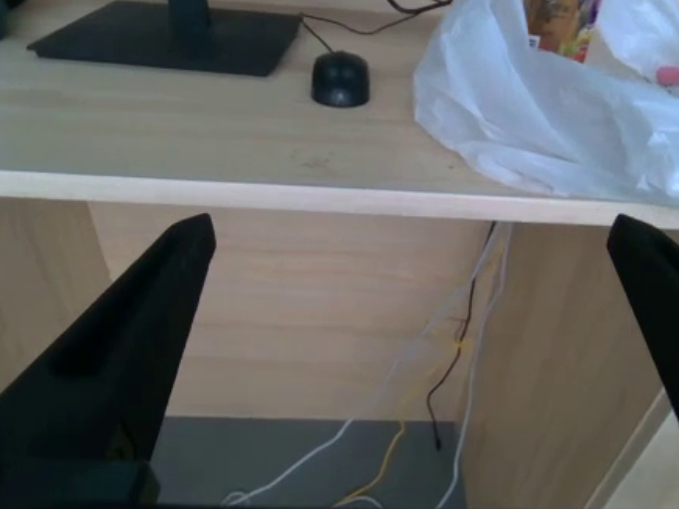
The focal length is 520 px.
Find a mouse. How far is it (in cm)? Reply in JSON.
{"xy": [341, 83], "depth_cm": 43.3}
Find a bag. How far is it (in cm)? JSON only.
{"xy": [570, 129], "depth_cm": 31.1}
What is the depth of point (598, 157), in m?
0.307
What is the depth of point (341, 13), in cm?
68.3
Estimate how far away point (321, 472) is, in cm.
114.5
